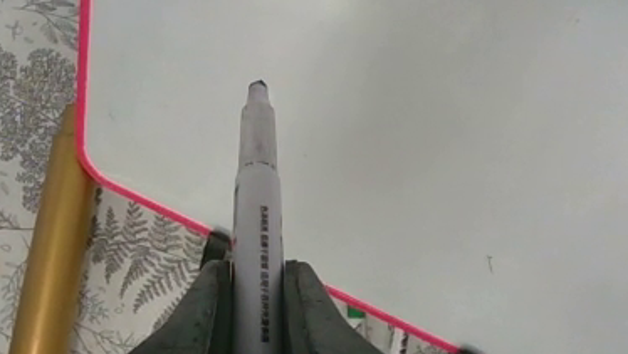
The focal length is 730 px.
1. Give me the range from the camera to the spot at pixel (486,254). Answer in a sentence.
Measured from the camera, the spot at pixel (486,254) is 14.2 inches away.
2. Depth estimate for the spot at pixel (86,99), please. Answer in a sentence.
From where the picture was taken, the spot at pixel (86,99) is about 15.0 inches away.
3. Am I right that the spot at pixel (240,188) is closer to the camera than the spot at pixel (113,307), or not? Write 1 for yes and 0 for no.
1
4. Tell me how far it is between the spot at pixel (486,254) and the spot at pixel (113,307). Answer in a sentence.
Measured in 3D, the distance from the spot at pixel (486,254) to the spot at pixel (113,307) is 9.0 inches.
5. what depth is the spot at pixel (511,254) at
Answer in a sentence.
From the viewpoint of this photo, the spot at pixel (511,254) is 14.0 inches away.
